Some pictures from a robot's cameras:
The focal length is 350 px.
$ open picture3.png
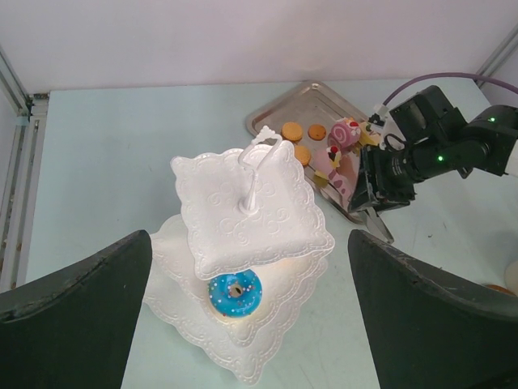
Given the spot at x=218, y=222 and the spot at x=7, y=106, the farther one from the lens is the spot at x=7, y=106.
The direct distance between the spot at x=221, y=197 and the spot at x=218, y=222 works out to 3 cm.
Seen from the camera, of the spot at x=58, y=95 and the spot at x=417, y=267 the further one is the spot at x=58, y=95.
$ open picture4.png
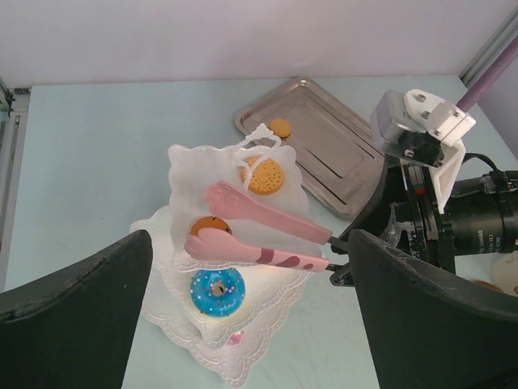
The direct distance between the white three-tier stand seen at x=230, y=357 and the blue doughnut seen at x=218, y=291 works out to 15 cm.
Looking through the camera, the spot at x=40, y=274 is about 54 cm away.
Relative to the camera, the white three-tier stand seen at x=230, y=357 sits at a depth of 52 cm.
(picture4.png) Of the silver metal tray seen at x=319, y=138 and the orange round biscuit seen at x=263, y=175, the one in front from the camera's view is the orange round biscuit.
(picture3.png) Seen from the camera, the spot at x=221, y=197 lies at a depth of 38 cm.
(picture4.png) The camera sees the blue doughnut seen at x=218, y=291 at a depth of 43 cm.
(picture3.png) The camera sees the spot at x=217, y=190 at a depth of 39 cm.
